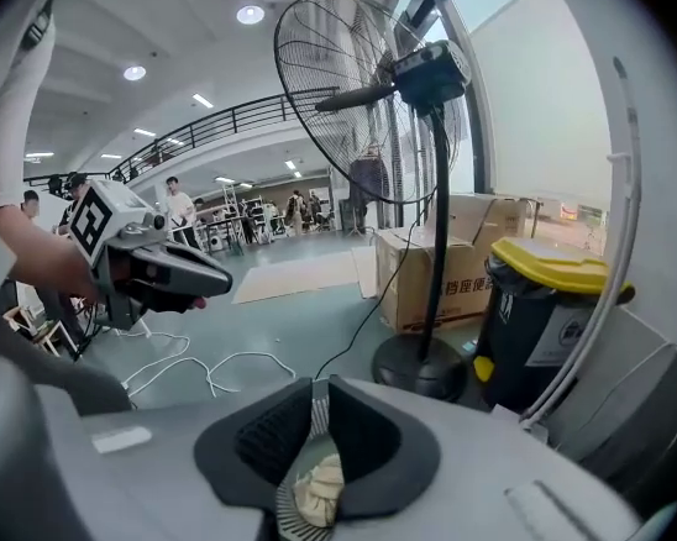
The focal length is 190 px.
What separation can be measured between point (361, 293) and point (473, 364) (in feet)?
2.95

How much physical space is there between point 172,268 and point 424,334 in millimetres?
756

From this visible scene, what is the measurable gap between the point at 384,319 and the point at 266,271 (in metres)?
1.62

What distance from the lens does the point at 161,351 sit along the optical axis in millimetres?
865

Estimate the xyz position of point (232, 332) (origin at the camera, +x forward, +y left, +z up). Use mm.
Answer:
(1063, 688, -401)

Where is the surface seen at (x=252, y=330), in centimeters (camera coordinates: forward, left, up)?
(108.7, 55.1, -38.2)

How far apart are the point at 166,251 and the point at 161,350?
52.90 inches

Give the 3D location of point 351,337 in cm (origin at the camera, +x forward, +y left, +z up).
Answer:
(96.9, -7.4, -36.2)

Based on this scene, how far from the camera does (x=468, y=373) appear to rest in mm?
638

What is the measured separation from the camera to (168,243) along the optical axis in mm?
181

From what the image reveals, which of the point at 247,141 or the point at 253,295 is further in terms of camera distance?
the point at 247,141

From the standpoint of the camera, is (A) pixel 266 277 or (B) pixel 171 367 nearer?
(B) pixel 171 367

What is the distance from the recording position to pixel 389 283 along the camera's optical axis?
0.96 metres

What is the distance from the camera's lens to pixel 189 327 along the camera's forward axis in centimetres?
112.2

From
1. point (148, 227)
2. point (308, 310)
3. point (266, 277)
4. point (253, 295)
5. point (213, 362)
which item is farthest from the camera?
point (266, 277)

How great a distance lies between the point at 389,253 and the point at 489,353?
2.057 ft

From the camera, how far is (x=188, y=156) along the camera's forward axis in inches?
145.21

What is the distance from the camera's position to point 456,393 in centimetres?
56.1

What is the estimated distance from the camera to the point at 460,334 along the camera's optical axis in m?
0.89

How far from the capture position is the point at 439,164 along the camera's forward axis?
18.48 inches

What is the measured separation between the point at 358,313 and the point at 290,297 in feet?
1.99

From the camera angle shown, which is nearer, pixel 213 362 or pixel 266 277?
pixel 213 362

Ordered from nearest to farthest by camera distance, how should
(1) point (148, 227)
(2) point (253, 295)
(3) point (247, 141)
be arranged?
1. (1) point (148, 227)
2. (2) point (253, 295)
3. (3) point (247, 141)
